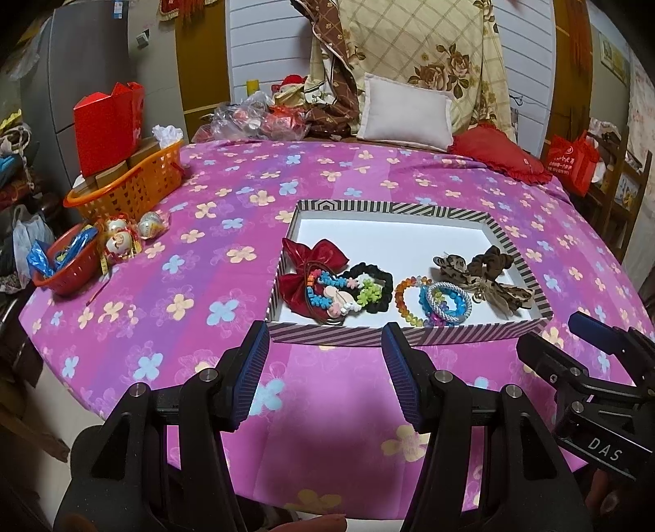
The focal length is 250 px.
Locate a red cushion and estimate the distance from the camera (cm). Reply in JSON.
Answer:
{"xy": [500, 154], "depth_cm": 67.3}

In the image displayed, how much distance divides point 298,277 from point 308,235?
115 mm

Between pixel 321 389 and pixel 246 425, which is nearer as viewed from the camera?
pixel 246 425

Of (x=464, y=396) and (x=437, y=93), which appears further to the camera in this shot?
(x=437, y=93)

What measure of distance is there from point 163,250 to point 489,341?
484 mm

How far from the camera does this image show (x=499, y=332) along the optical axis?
0.216 m

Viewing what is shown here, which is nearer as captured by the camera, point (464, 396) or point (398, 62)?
point (464, 396)

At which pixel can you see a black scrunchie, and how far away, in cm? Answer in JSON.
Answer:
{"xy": [375, 272], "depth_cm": 29.3}

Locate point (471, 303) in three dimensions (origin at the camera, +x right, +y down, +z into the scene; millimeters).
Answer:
(182, 44, 272)

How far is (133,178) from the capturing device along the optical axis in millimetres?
377

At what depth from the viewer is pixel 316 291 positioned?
0.267 metres

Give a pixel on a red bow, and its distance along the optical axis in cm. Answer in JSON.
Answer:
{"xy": [315, 256], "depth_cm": 30.5}

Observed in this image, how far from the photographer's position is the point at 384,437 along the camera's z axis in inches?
6.77

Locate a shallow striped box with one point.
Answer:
[409, 339]

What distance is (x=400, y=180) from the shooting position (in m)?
0.537

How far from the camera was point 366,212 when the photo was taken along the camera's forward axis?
388mm

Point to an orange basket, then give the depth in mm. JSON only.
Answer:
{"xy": [131, 188], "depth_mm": 383}

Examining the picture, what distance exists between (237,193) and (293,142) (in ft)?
1.322

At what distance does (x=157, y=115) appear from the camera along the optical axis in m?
1.116

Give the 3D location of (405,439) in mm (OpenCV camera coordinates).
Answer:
(69, 144, 168)

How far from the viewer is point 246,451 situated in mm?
162

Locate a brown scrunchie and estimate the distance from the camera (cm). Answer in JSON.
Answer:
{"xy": [489, 260], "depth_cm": 27.7}

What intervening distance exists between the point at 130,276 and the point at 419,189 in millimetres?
578
